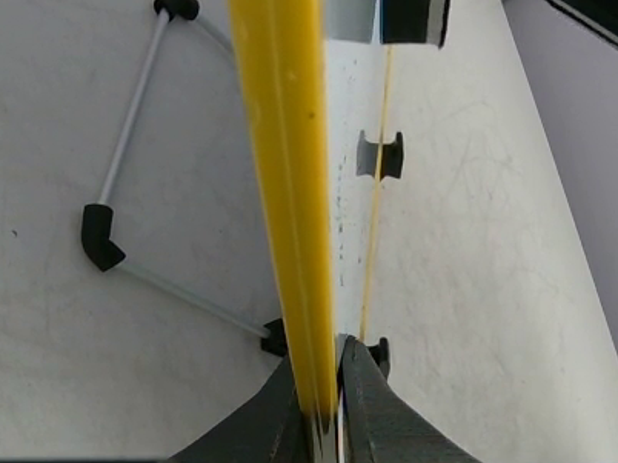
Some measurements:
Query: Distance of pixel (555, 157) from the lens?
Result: 91.9 cm.
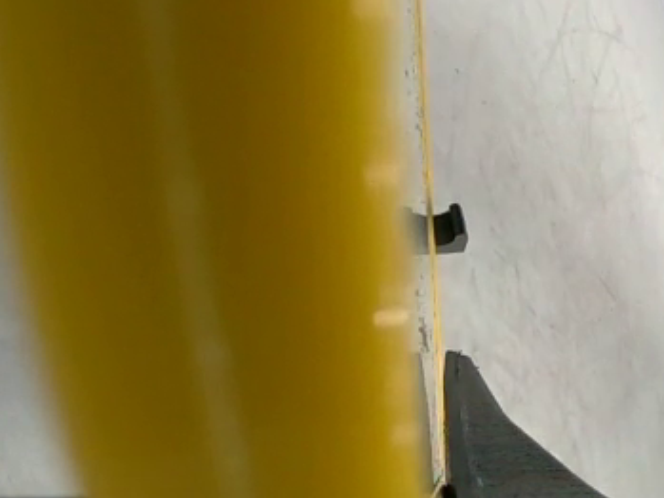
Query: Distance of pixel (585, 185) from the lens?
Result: 47.6 cm.
